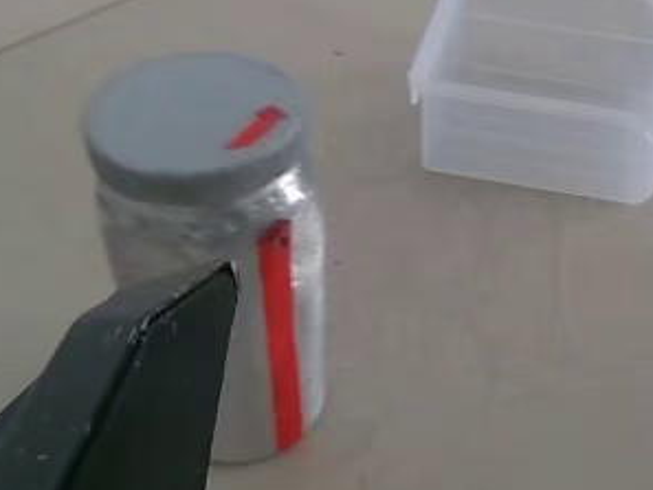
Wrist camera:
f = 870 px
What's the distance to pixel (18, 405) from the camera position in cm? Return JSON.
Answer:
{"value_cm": 7.1}
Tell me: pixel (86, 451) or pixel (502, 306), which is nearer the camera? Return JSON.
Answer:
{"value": "pixel (86, 451)"}
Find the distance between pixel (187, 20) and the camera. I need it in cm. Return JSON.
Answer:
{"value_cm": 41.7}
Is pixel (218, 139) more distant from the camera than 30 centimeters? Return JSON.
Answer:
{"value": false}
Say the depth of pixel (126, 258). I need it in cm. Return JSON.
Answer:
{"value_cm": 21.1}
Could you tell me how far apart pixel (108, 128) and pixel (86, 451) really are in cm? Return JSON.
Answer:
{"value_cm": 14.4}
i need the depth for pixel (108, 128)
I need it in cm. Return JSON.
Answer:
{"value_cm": 20.1}
